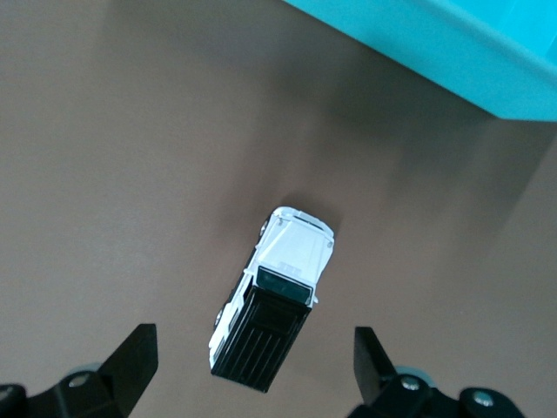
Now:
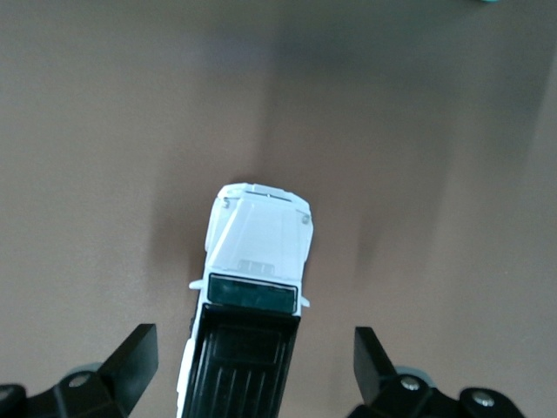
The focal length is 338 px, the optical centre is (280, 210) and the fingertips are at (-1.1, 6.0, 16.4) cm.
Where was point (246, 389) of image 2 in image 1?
[266, 345]
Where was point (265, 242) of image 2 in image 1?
[299, 253]
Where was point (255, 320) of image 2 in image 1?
[282, 303]
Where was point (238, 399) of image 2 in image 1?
[259, 350]
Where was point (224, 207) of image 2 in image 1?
[277, 224]
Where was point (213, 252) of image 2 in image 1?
[264, 252]
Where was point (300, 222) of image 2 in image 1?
[326, 245]
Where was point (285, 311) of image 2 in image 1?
[301, 302]
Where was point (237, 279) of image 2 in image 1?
[275, 273]
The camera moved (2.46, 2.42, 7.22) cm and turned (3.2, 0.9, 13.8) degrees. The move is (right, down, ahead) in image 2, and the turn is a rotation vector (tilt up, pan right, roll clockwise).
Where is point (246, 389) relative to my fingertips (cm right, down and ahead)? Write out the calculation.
In image 1: (266, 345)
Lens distortion: small
With the camera's turn undone = (266, 345) rotated by (-3.2, -0.9, -13.8) degrees = (296, 367)
Shift in x = 296 − 246 = 50 px
Pixels from centre = 296 − 280 = 16 px
Depth = (focal length × move right − pixels from centre × move ahead) / shift = (338 × 2.46 − 16 × 7.22) / 50 = (831.48 − 115.52) / 50 = 715.96 / 50 = 14.3 cm
Right of the camera = (x − centre x) × depth / focal length = (246 − 280) × 14.3 / 338 = -1.4 cm
Down from the camera = (y − centre y) × depth / focal length = (389 − 210) × 14.3 / 338 = 7.6 cm
From the fingertips = (right, down, depth) − fingertips = (-1.4, 7.6, 14.3) − (-1.1, 6.0, 16.4) = (-0.3, 1.6, -2.1) cm
Would closing now pinch that exact spot? maybe
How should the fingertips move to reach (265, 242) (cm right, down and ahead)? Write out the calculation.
In image 1: (299, 253)
Lens distortion: small
With the camera's turn undone = (299, 253) rotated by (-3.2, -0.9, -13.8) degrees = (306, 267)
Shift in x = 306 − 265 = 41 px
Pixels from centre = 306 − 280 = 26 px
Depth = (focal length × move right − pixels from centre × move ahead) / shift = (338 × 2.46 − 26 × 7.22) / 41 = (831.48 − 187.72) / 41 = 643.76 / 41 = 15.7 cm
Right of the camera = (x − centre x) × depth / focal length = (265 − 280) × 15.7 / 338 = -0.7 cm
Down from the camera = (y − centre y) × depth / focal length = (242 − 210) × 15.7 / 338 = 1.5 cm
From the fingertips = (right, down, depth) − fingertips = (-0.7, 1.5, 15.7) − (-1.1, 6.0, 16.4) = (0.4, -4.5, -0.7) cm
Would closing now pinch that exact spot? no
